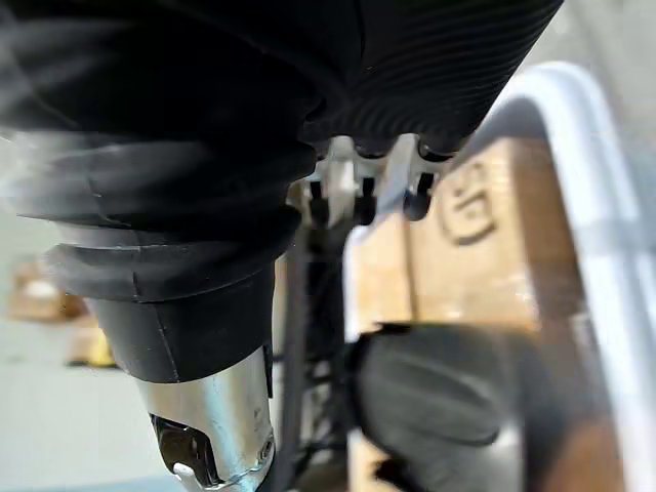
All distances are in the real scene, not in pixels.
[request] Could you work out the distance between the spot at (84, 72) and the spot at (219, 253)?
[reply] Roughly 34 millimetres.
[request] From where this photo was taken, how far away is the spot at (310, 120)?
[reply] Roughly 69 millimetres.
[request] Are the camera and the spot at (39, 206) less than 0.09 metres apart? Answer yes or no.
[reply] Yes.
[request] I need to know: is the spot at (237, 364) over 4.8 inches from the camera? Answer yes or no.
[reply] No.
